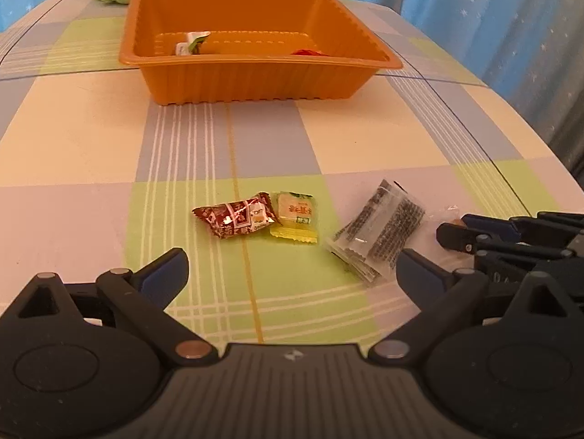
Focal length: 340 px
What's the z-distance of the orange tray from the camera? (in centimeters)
30.7 centimeters

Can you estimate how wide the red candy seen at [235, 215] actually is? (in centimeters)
2.1 centimeters

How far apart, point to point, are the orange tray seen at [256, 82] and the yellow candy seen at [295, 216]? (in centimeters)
14.4 centimeters

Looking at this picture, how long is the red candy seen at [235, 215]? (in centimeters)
4.2 centimeters

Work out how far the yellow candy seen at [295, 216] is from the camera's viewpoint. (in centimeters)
22.3 centimeters

